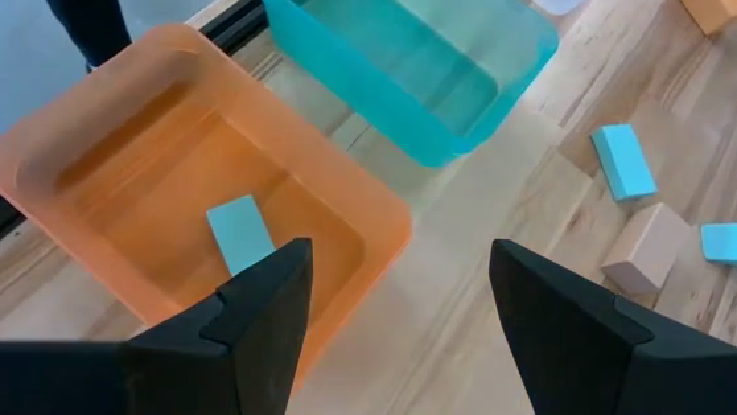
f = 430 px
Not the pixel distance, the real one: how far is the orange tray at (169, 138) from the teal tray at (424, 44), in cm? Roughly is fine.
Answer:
Approximately 21 cm
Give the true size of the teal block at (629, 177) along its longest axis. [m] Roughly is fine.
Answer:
Approximately 0.06 m
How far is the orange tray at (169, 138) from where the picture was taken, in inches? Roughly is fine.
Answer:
Approximately 11 in
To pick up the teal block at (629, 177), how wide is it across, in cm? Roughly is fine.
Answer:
Approximately 3 cm
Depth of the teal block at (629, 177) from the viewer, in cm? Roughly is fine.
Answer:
Approximately 33 cm
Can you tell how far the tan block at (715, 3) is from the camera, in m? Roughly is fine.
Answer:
Approximately 0.42 m
